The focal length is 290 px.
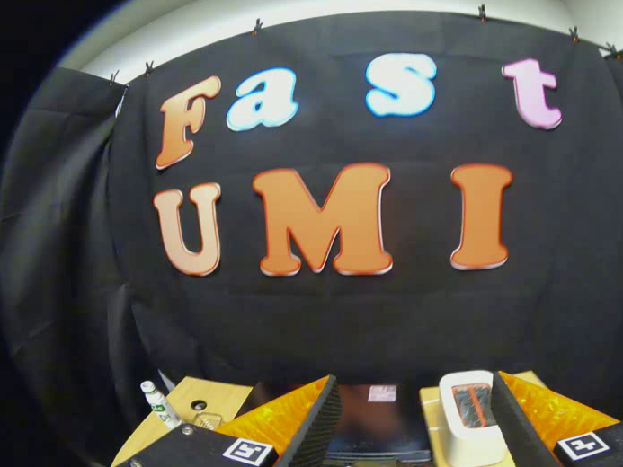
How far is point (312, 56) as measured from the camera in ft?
2.335

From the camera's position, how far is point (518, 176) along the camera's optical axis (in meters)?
0.573

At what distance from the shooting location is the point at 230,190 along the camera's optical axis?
0.771 metres

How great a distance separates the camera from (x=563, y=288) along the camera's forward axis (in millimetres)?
545

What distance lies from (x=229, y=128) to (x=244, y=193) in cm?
23.0

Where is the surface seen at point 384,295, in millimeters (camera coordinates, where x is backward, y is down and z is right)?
(-679, 173, 172)

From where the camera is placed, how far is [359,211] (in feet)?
2.213

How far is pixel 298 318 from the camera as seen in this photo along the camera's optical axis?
74.4 centimetres

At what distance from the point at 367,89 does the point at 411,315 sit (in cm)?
67.1

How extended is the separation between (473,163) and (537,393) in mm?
655

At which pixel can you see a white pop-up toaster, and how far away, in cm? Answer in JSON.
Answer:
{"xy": [469, 429], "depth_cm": 28.9}

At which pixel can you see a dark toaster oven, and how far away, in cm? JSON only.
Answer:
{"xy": [376, 444], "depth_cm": 27.9}

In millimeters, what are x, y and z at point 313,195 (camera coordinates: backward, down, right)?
(-706, -104, 1)

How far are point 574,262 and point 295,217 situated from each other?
73.9cm

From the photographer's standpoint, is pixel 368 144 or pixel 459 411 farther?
pixel 368 144

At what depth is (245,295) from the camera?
2.579 feet

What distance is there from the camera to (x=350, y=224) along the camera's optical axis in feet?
2.239

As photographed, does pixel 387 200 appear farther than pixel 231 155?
No

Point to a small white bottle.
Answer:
(159, 402)
